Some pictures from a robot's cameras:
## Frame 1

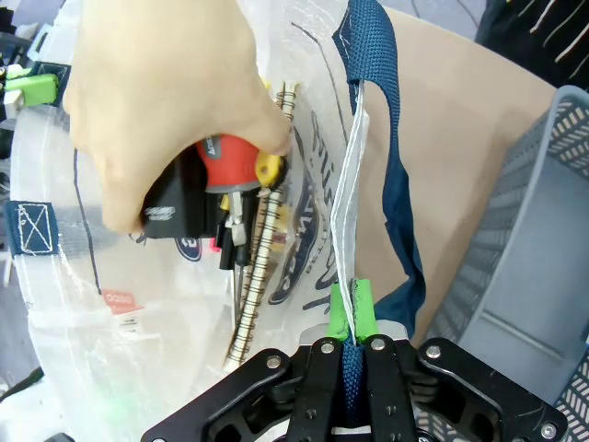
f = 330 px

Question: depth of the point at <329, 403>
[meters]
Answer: 0.080

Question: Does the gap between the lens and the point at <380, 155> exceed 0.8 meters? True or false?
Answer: false

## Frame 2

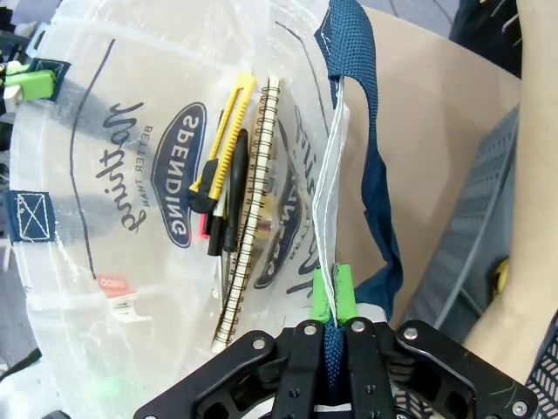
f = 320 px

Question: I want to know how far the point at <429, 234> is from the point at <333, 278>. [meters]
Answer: 0.263

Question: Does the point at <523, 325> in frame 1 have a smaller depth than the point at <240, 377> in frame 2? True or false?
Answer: false

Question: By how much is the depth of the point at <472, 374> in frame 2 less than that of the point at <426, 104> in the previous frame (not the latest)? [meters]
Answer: 0.275

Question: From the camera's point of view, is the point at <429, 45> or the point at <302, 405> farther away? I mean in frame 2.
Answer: point at <429, 45>

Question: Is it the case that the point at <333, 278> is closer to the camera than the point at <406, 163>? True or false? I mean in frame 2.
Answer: true

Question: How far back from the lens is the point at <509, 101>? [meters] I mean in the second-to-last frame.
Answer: 0.335

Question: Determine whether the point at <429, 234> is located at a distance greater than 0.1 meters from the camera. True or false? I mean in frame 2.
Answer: true

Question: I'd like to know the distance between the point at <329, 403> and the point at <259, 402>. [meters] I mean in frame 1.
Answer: 0.023

